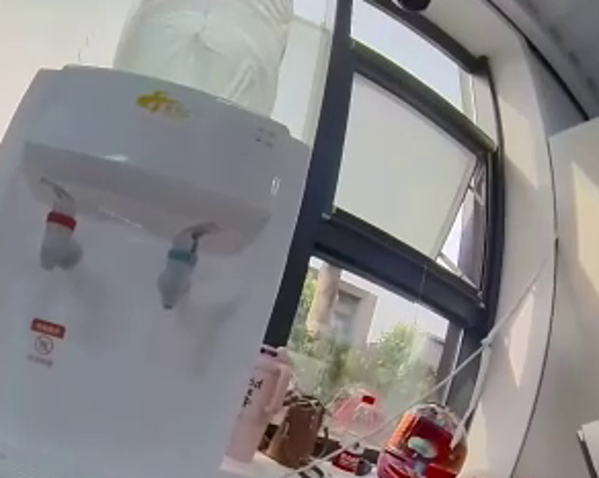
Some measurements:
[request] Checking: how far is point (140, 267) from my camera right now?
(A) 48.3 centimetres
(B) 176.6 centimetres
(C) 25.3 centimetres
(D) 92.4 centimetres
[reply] C
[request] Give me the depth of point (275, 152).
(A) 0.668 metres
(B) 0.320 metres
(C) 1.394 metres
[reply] B
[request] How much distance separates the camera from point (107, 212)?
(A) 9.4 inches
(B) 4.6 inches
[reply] A
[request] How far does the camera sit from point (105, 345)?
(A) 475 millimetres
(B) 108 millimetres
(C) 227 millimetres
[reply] C
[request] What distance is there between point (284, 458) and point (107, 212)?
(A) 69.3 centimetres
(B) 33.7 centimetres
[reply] A
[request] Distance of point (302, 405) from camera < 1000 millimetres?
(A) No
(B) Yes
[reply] B
